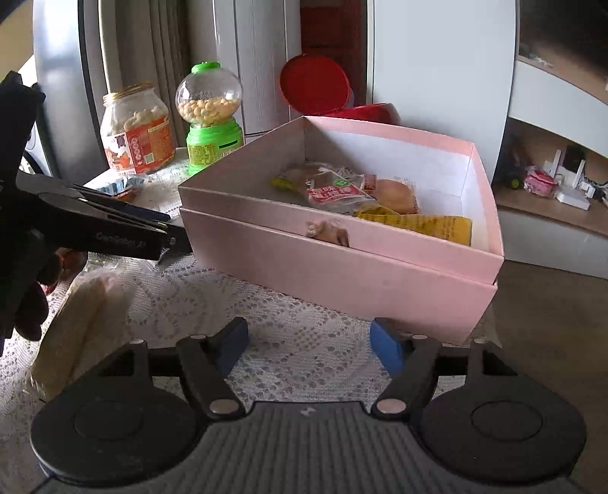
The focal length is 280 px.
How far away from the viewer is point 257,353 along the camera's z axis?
15.0 cm

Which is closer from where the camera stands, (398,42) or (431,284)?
(431,284)

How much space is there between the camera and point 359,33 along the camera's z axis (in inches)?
31.75

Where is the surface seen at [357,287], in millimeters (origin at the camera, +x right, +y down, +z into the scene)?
(28, 17, 151)

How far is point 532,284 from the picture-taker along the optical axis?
0.870m

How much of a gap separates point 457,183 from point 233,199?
23.3 cm

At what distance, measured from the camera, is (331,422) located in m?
0.053

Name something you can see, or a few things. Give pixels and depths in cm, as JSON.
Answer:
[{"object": "pale wrapped roll", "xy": [72, 327], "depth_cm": 14.4}]

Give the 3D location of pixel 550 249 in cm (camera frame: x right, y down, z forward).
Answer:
(101.3, -2.8, 85.3)

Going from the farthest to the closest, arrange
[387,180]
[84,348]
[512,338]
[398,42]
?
1. [512,338]
2. [398,42]
3. [387,180]
4. [84,348]

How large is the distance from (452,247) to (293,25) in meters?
0.807

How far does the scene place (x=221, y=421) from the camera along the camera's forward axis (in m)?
0.052

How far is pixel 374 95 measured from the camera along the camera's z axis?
73.9 cm

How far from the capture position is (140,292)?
0.612 feet

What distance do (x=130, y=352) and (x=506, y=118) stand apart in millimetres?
983

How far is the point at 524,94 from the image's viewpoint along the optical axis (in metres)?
0.564

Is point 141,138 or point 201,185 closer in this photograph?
point 201,185

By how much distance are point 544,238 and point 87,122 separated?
1.578 meters
